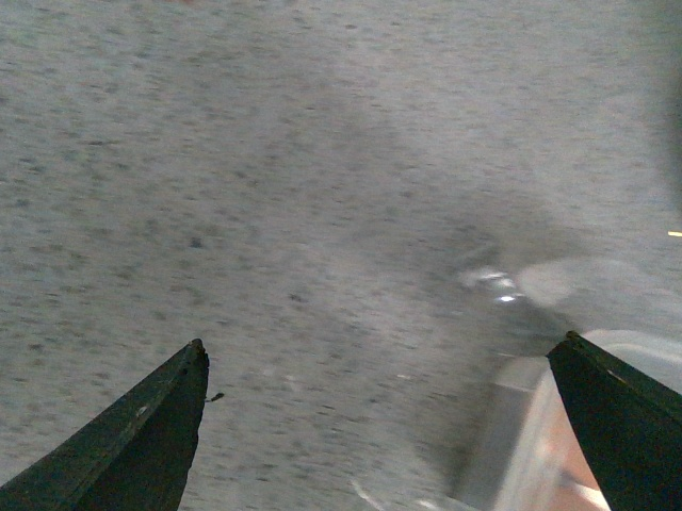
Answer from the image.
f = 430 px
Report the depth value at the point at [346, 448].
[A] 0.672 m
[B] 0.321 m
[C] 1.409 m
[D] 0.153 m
[D] 0.153 m
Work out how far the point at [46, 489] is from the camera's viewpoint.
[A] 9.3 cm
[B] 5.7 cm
[B] 5.7 cm
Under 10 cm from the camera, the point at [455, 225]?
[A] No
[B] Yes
[A] No
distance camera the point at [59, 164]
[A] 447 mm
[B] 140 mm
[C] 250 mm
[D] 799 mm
[B] 140 mm
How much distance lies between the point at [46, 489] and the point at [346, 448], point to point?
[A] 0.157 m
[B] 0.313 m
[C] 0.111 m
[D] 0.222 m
[C] 0.111 m
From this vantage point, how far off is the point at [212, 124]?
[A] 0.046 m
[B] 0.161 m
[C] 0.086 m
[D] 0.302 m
[B] 0.161 m
